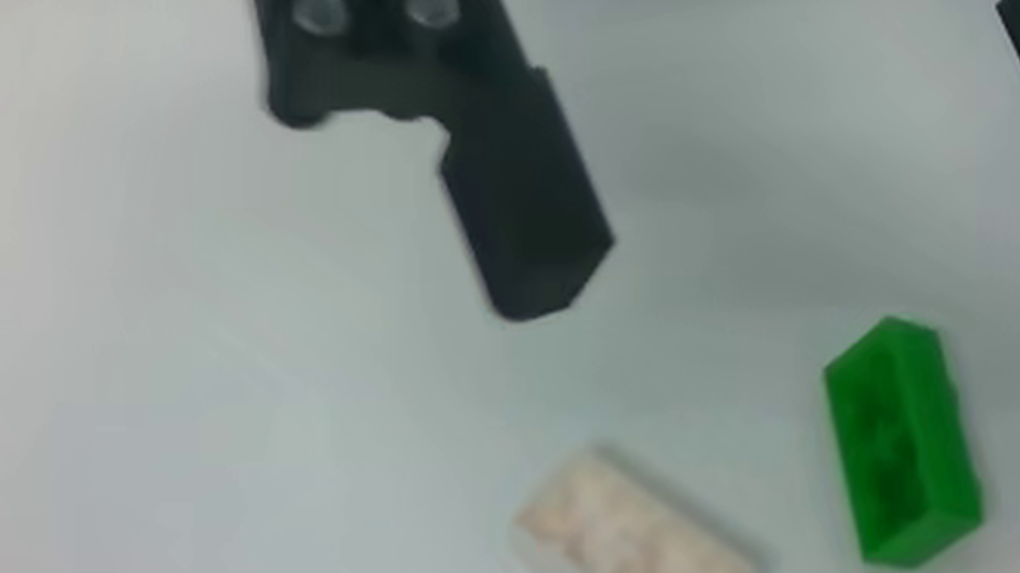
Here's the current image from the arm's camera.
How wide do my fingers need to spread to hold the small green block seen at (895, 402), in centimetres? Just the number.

1.8

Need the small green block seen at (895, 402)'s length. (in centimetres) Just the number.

3.3

